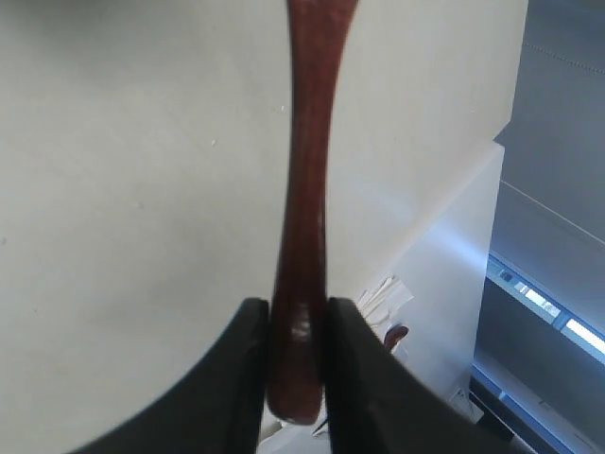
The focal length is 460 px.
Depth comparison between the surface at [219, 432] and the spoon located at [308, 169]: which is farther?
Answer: the spoon located at [308, 169]
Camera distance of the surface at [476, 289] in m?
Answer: approximately 1.024 m
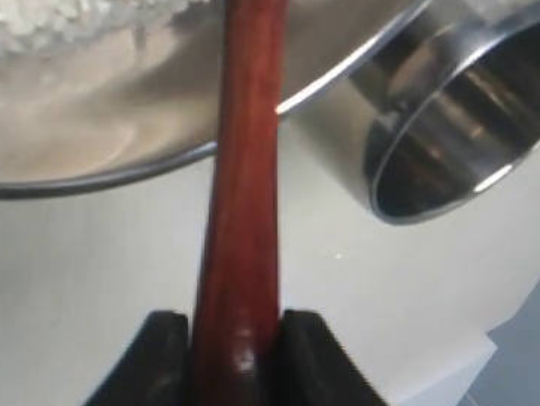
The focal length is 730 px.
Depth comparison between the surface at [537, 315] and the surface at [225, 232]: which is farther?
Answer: the surface at [537, 315]
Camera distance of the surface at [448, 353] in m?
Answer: approximately 0.681 m
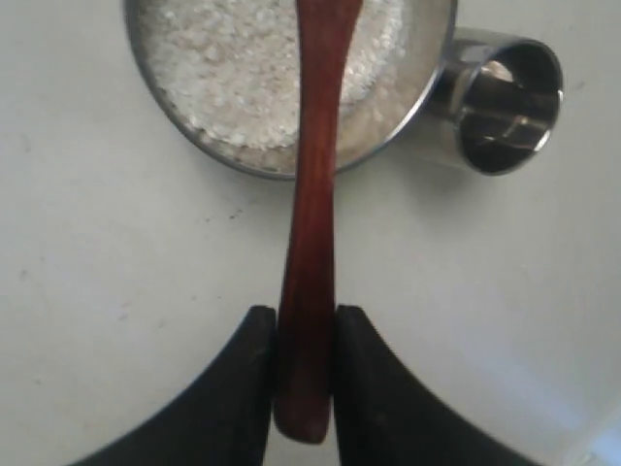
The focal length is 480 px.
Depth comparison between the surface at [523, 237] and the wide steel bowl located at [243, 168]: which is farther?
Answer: the surface at [523, 237]
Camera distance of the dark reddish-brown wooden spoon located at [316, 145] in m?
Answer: approximately 0.099 m
